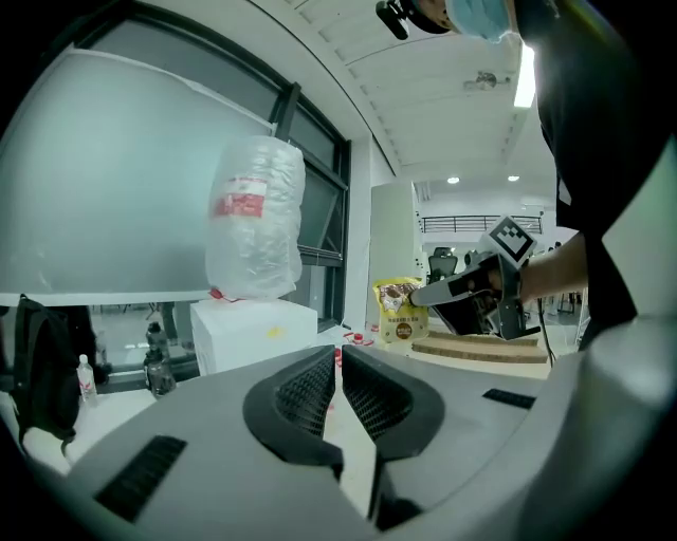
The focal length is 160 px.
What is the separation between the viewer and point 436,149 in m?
2.05

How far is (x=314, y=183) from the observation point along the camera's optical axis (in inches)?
57.41

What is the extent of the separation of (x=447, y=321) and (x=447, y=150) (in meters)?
3.21

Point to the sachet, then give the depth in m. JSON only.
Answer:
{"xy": [399, 311], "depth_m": 0.214}

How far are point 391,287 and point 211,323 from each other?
354mm

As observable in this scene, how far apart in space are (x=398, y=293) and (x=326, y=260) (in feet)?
4.25

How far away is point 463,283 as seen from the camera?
0.18m

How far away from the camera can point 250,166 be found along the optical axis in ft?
1.08

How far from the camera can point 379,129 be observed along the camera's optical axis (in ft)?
5.73

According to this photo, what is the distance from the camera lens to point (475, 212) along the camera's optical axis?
5281mm

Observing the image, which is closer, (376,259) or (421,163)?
(376,259)

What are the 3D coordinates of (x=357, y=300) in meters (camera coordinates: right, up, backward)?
(0.189, -0.336, -1.646)

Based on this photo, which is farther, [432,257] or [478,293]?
[432,257]

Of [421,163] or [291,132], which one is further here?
[421,163]

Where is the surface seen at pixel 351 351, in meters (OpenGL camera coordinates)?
(0.008, -0.054, -0.096)

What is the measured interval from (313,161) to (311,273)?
1118 mm

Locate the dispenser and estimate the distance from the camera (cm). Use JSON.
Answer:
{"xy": [250, 336], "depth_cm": 30.2}

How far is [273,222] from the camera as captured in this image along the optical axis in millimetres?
367

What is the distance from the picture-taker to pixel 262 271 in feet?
1.13
